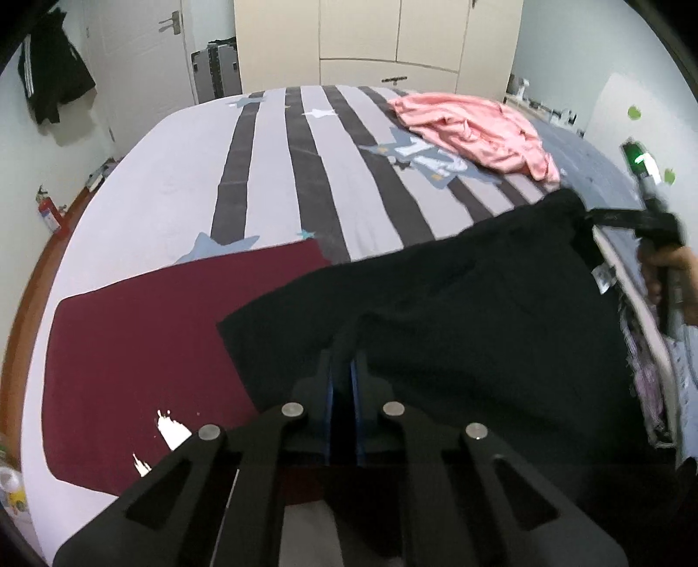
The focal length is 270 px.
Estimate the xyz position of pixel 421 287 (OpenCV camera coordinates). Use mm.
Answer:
(58, 2, 188)

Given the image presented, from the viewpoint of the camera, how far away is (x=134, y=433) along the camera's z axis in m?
0.111

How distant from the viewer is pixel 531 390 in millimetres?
135

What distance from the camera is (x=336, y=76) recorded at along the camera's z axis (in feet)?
3.472

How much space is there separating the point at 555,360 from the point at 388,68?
1489 millimetres

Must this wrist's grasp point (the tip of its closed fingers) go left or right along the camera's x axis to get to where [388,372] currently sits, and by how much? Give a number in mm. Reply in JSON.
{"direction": "right", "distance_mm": 27}

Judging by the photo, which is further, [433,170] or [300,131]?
[300,131]

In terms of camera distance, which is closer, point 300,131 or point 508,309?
point 508,309

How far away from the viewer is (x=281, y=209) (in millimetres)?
283

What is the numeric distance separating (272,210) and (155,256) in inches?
5.72

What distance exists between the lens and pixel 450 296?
18.2 cm

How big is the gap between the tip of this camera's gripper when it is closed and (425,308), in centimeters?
7.3

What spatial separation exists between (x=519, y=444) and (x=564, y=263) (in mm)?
192

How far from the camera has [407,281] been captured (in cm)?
19.1

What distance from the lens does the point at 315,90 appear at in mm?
589

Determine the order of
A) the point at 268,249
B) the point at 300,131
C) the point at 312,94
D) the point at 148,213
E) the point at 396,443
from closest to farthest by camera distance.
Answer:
1. the point at 396,443
2. the point at 268,249
3. the point at 148,213
4. the point at 300,131
5. the point at 312,94

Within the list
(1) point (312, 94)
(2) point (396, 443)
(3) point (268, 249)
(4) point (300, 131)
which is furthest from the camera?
(1) point (312, 94)

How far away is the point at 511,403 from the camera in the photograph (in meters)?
0.132

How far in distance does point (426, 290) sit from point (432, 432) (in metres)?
0.132

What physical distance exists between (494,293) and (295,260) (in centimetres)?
15.7

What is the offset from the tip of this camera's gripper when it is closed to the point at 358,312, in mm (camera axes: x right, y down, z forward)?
(11, -17, 38)

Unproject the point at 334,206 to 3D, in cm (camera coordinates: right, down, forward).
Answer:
(-0.7, -8.5, 28.6)

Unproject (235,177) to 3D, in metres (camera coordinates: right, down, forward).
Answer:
(-0.144, -0.146, 0.325)

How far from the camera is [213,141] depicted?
0.403 meters

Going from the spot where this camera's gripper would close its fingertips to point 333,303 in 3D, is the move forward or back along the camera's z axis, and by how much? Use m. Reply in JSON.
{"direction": "forward", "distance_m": 0.040}

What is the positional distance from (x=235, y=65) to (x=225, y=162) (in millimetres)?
1177

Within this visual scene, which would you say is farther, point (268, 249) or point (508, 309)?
point (268, 249)
